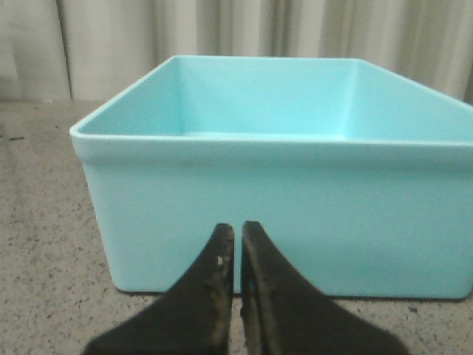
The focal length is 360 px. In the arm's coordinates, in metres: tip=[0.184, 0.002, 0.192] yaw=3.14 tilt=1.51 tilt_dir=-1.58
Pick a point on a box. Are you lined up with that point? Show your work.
Box: pixel (341, 153)
Where the gripper would land, going straight down: below the image
Offset right in the image: about 0.052 m
Offset up in the image: about 0.072 m
Image right, in the arm's axes = (cos(yaw), sin(yaw)) = (cos(3.14), sin(3.14)) = (-1.000, 0.002)
Image up, in the arm's axes = (-sin(yaw), cos(yaw)) = (-0.002, -1.000)
Move = offset right * image right + offset up * image up = 0.052 * (-1.000, 0.002) + 0.072 * (-0.002, -1.000) = (-0.052, -0.072) m
Goal = tip + move = (0.184, 0.002) + (-0.052, -0.072) = (0.132, -0.070) m
Distance to move = sqrt((-0.052)^2 + (-0.072)^2) = 0.089 m
Lined up (within 0.02 m)? 0.089 >= 0.02, so no
